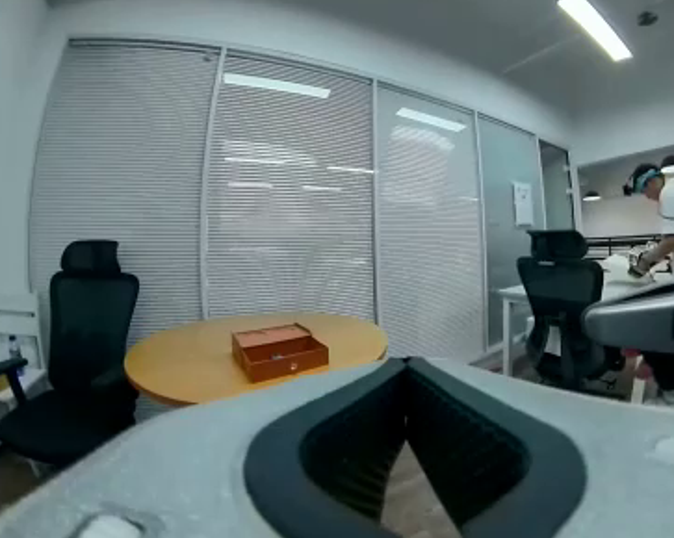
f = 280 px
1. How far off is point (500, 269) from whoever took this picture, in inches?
Point (500, 269) sits about 95.3 in away.
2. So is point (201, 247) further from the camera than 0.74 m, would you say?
Yes
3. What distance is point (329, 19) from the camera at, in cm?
Roughly 171.9 cm from the viewpoint.
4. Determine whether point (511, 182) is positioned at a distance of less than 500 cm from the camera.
Yes
